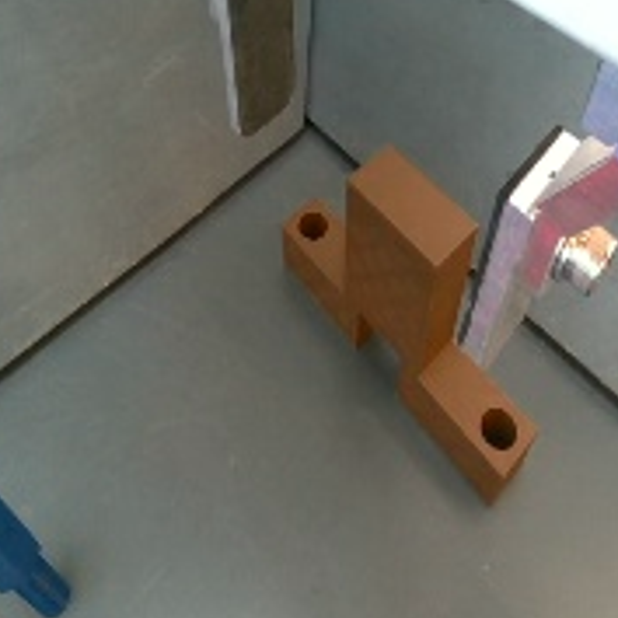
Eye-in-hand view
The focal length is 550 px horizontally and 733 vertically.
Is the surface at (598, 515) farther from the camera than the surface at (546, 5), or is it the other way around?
the surface at (598, 515)

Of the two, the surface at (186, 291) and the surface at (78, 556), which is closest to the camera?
the surface at (78, 556)

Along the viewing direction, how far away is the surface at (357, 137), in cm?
41.7 cm

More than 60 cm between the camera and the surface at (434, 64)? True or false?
false

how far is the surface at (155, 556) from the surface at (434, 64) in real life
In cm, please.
29.7 cm

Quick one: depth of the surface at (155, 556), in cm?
28.8 cm

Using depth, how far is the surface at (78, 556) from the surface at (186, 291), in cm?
14.0 cm

